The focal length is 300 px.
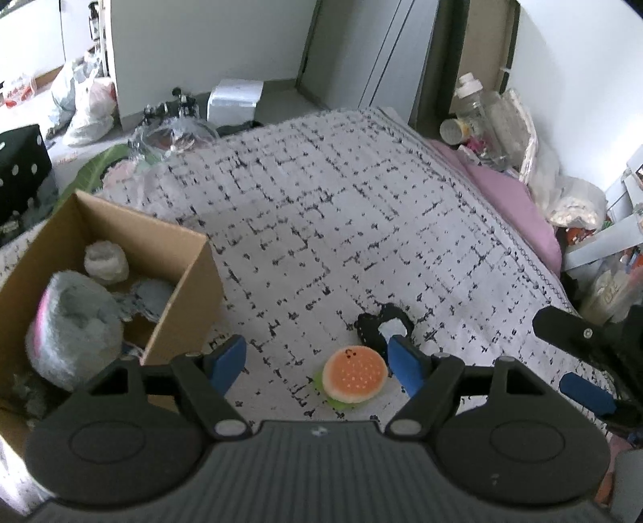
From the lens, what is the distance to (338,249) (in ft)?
1.095

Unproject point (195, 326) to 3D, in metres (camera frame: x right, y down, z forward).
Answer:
(-0.093, 0.044, 0.211)

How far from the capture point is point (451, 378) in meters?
0.080

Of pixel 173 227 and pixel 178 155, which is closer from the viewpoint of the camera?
pixel 173 227

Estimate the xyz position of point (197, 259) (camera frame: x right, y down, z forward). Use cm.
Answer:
(-8.0, -0.6, 18.6)

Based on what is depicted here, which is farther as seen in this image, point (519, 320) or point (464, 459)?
point (519, 320)

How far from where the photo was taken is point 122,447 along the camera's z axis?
0.147 ft

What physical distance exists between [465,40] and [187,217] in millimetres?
649

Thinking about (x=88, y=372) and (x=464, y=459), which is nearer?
(x=464, y=459)

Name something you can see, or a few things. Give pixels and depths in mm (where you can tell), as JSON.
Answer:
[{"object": "small white plush", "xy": [105, 262], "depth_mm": 221}, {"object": "burger toy", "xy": [355, 375], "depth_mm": 234}, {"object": "clear bottle", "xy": [478, 100]}, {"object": "open cardboard box", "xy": [176, 277]}, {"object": "bedspread", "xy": [361, 225], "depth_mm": 357}, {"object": "black toy", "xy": [382, 325], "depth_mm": 277}]

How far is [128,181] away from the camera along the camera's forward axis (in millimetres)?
313

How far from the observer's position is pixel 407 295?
32.1cm

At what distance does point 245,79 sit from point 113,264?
4.421 ft

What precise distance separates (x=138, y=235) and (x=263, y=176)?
0.193 meters

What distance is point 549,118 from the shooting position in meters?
0.605

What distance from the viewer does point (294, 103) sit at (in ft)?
4.384

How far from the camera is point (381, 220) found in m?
0.365

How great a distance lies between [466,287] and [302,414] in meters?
0.248
